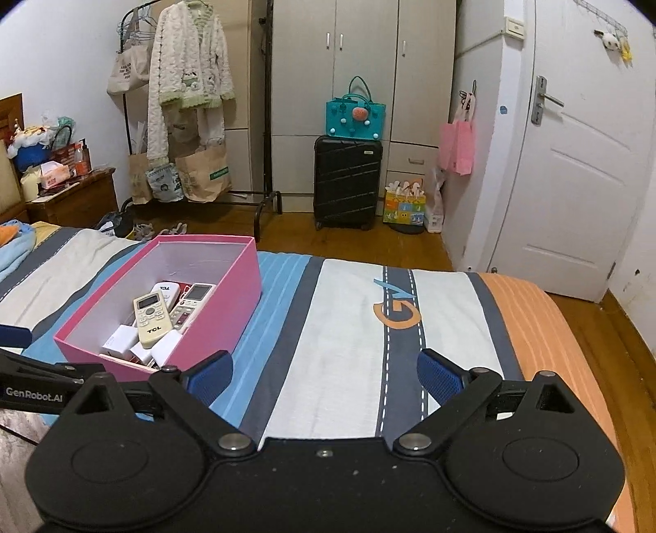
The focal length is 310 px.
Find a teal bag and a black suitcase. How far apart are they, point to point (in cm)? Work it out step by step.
Teal bag: at (365, 124), depth ≈ 142.6 cm
Black suitcase: at (347, 165), depth ≈ 154.0 cm
Difference across the image ≈ 21.6 cm
Depth difference = 154.0 - 142.6 = 11.4 cm
Total distance = √(difference across the image² + depth difference²) = √(21.6² + 11.4²) = 24.4 cm
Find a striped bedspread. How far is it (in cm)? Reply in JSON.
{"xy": [324, 358], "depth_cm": 41.5}
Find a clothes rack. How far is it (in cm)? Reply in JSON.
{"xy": [272, 197], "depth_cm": 169.1}
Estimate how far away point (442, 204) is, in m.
1.73
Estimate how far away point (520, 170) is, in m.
1.06
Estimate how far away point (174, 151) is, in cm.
156.2
